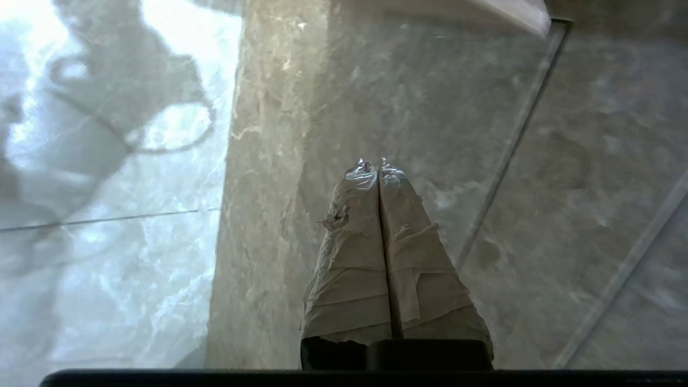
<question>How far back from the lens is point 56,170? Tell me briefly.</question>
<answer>Measured from the camera, point 56,170 is 17.4 in away.</answer>
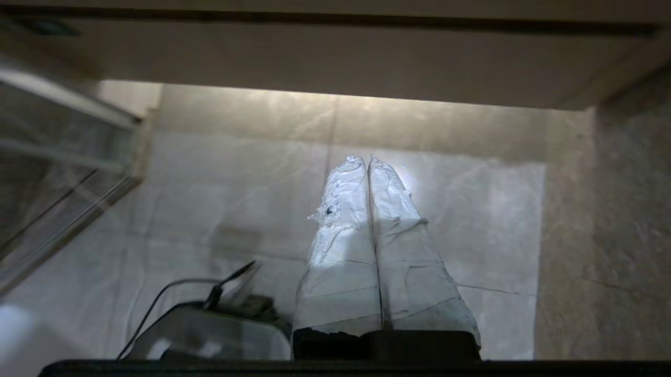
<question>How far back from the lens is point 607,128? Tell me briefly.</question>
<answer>Measured from the camera, point 607,128 is 23.7 in away.</answer>
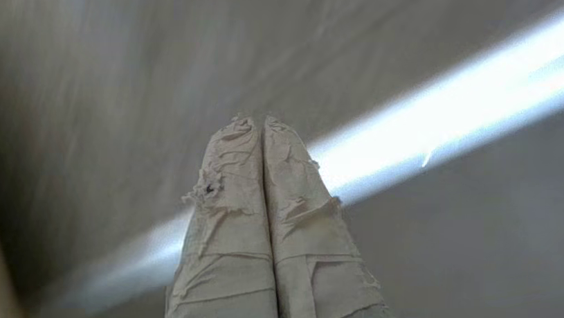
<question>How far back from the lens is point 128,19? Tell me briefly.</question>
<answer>Measured from the camera, point 128,19 is 16.2 in away.</answer>
